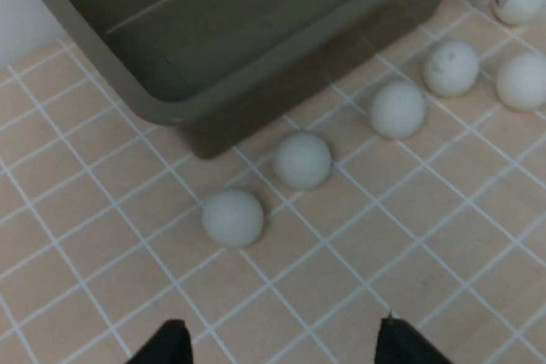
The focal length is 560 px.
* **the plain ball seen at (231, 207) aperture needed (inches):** 1.6
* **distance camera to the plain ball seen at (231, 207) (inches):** 14.0
